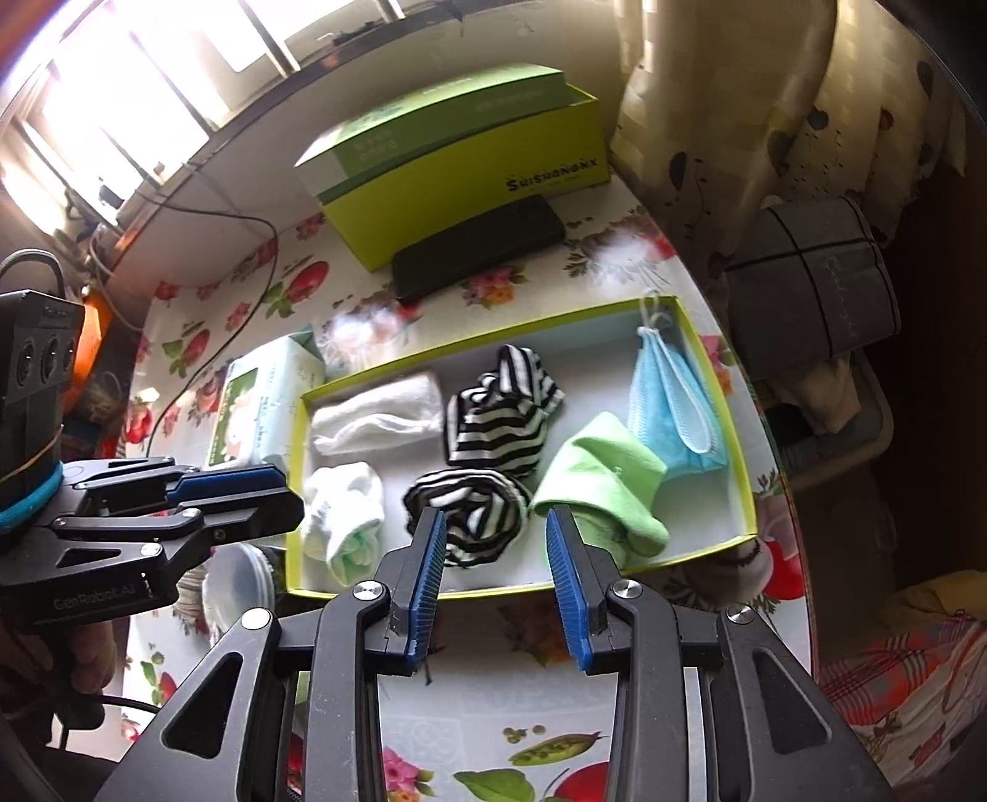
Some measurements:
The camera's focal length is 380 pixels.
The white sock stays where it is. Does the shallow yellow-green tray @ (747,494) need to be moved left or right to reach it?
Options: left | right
left

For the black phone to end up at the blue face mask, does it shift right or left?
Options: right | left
right

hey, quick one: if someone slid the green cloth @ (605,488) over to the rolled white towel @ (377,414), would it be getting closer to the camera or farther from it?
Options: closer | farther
farther

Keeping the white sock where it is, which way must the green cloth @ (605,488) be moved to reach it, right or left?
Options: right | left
left

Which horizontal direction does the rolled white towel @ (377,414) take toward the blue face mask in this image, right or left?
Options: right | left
right

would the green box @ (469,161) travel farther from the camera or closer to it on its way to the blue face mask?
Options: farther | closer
closer

